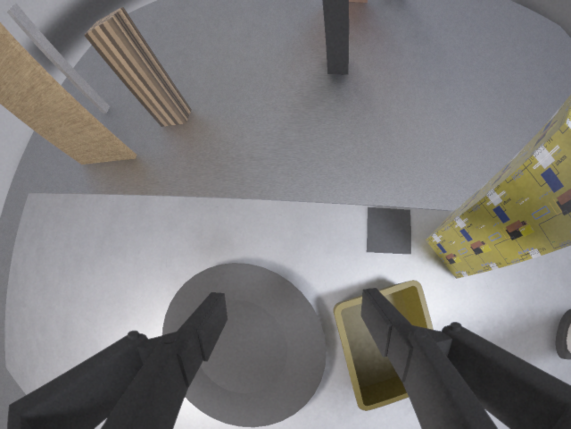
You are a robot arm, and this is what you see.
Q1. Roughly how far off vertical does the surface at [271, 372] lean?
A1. 90°

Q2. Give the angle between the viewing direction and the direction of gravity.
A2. 21°

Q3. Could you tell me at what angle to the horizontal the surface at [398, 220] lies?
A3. 0°

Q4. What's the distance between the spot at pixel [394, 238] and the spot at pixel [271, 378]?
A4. 24.5 cm

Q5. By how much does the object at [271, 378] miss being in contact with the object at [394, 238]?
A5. 9.8 cm

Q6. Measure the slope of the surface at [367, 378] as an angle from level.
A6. 0°

